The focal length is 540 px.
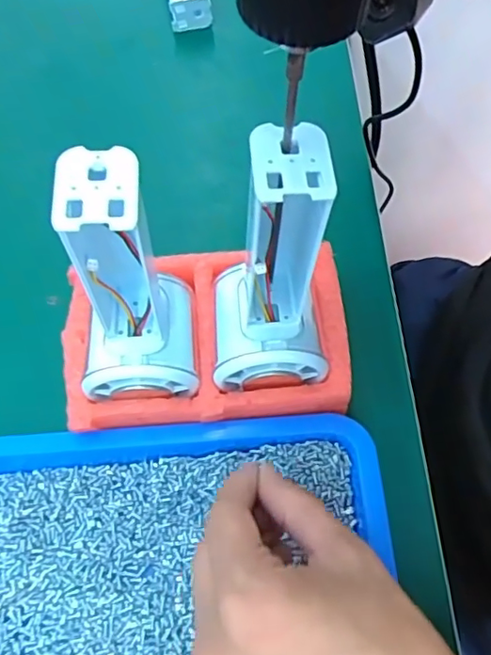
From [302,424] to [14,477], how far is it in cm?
15.2

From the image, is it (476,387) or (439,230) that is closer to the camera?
(476,387)

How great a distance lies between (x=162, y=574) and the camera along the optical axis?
0.266 meters

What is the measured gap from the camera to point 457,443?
0.373 metres

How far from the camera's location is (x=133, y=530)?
27.7 cm

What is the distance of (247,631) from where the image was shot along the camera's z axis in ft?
0.522

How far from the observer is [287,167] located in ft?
0.573

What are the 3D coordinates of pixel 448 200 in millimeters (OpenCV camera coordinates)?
(263, -164, 704)

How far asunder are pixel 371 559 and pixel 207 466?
114mm

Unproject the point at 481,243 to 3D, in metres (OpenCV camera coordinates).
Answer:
(0.315, -0.113, 0.726)

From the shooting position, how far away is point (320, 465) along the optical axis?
10.94 inches

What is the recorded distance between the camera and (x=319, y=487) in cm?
27.6

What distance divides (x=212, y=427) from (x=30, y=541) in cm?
10.7

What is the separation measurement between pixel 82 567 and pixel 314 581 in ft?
0.474

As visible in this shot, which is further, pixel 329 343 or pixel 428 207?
pixel 428 207

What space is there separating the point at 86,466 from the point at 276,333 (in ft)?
0.413

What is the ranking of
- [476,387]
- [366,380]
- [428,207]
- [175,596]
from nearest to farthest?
[175,596], [366,380], [476,387], [428,207]

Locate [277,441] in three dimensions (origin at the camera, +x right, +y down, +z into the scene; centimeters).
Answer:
(1.6, 5.9, 28.0)

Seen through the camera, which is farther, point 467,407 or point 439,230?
point 439,230

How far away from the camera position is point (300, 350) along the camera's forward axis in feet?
0.828

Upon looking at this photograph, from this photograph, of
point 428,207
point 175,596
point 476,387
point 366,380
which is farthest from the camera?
point 428,207

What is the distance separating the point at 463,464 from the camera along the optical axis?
366mm

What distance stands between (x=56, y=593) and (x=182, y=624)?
0.063 m
